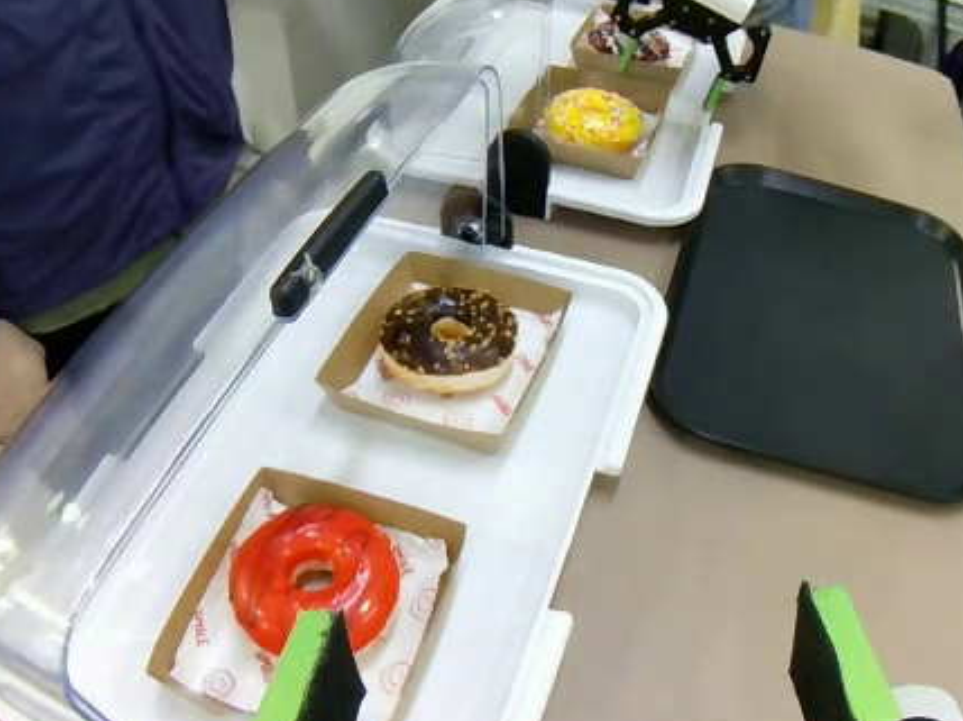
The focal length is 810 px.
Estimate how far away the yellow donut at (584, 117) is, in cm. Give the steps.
Real span: about 9.3 cm
Opposite edges: (545, 109), (642, 127)
Span in pixels = sqrt((642 - 545)^2 + (127 - 109)^2) = 99 px
Distance from the camera = focal length * real span / span in pixels = 810 * 9.3 / 99 = 76.1 cm
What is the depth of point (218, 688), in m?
0.39
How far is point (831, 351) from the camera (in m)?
0.59
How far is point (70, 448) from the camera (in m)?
0.28
